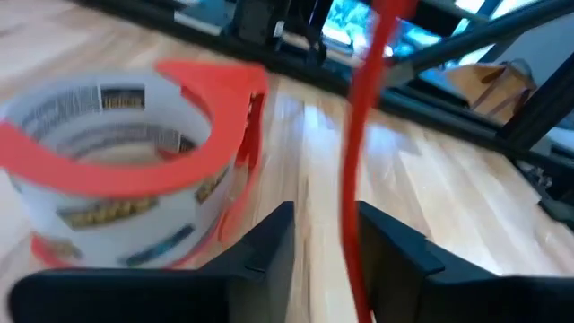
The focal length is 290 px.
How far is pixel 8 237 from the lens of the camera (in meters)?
0.117

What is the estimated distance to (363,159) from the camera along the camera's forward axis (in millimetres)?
257

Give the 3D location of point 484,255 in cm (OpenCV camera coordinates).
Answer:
(14.5, 6.7, 21.3)

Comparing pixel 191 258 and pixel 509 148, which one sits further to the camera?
pixel 509 148

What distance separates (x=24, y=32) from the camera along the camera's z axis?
0.749ft

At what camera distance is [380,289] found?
74 millimetres

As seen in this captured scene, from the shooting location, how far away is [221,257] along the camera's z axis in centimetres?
6.3

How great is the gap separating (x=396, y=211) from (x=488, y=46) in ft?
0.742

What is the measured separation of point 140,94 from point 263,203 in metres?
0.090

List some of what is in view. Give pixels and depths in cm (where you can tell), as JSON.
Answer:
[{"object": "red cord", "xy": [352, 152]}, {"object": "red tape roll", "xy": [117, 170], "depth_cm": 9.0}]

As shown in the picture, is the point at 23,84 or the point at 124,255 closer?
the point at 124,255

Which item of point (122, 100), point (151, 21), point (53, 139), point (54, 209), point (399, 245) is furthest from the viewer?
point (151, 21)

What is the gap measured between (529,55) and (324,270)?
1283 millimetres

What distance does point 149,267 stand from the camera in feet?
0.389

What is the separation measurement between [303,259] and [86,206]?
0.106 m

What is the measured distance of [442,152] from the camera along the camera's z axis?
328mm

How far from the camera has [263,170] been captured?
200mm

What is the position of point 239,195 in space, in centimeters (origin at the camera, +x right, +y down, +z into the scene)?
(-3.1, 1.9, 17.7)
